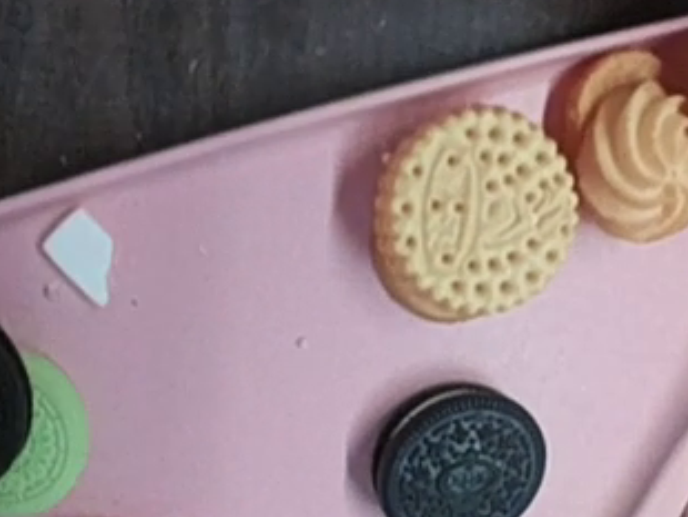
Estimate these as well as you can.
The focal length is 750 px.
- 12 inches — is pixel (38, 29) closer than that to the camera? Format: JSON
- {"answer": true}
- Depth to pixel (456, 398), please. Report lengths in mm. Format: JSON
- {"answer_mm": 182}
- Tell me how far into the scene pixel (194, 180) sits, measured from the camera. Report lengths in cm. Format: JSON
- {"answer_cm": 16.8}
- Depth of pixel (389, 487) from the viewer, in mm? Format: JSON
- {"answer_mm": 182}
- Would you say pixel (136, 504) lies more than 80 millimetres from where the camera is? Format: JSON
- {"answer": true}
